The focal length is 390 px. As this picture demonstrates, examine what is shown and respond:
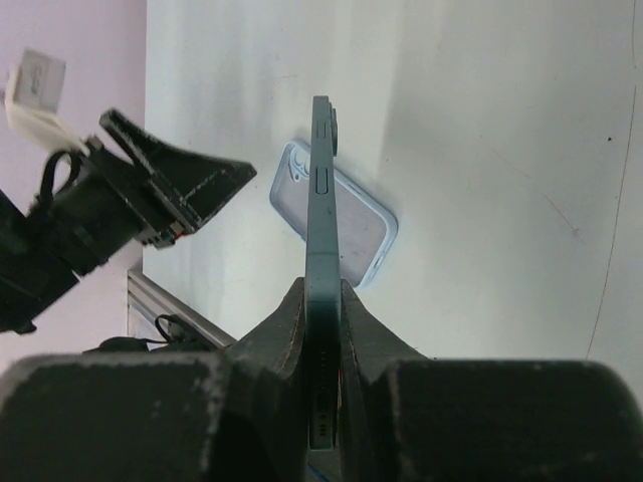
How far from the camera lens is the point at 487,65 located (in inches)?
9.86

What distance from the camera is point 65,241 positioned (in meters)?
0.269

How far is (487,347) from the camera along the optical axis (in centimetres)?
26.1

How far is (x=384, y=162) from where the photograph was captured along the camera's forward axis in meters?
0.314

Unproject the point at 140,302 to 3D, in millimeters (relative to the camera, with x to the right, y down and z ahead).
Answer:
(-349, 111, 734)

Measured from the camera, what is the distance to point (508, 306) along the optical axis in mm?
249

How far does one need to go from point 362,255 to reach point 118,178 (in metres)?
0.196

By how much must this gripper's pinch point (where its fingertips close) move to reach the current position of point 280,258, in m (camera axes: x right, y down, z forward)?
(-0.047, -0.001, 0.270)

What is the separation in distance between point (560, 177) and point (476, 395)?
234mm

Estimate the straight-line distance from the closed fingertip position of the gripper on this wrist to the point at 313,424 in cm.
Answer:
5.4

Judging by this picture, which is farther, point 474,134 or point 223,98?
point 223,98

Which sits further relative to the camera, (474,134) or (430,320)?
(430,320)

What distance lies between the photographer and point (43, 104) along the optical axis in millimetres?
267

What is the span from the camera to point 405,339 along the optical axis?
1.016 feet

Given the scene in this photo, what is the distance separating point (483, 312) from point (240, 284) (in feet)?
0.994

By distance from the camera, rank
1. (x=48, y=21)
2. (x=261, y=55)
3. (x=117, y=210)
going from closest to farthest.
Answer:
1. (x=117, y=210)
2. (x=261, y=55)
3. (x=48, y=21)

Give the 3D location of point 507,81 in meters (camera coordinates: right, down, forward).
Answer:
(0.113, -0.101, 0.242)

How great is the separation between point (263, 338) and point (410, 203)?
23.0cm

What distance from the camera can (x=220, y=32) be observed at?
1.571ft

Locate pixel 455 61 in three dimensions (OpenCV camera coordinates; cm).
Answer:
(8.8, -12.4, 26.6)

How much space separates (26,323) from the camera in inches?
10.18

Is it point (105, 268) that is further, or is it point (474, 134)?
point (105, 268)

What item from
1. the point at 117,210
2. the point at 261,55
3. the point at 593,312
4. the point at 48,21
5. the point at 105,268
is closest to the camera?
the point at 593,312

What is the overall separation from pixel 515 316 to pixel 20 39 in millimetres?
737

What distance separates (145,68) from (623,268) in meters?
0.751

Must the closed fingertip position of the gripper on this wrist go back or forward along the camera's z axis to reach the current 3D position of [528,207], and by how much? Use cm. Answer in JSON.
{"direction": "forward", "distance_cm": 8.8}

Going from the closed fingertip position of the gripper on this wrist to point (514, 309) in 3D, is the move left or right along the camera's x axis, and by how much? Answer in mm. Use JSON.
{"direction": "right", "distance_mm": 121}
